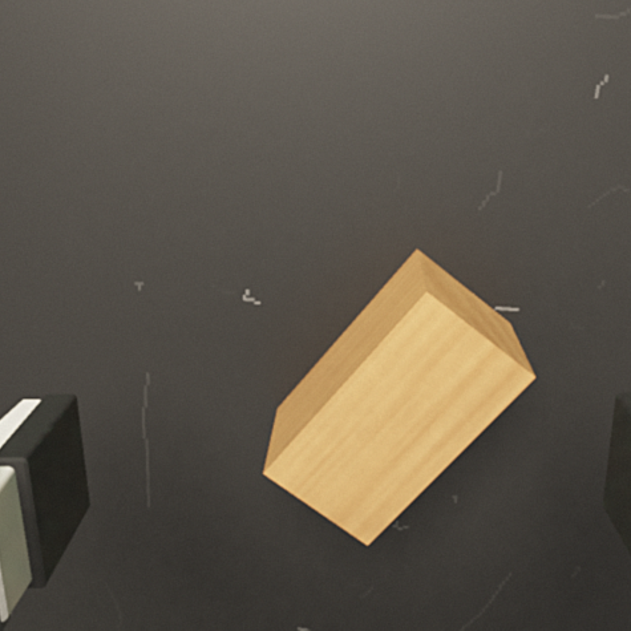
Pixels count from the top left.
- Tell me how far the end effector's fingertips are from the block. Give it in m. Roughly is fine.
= 0.02
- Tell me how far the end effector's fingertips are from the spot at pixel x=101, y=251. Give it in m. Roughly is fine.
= 0.08
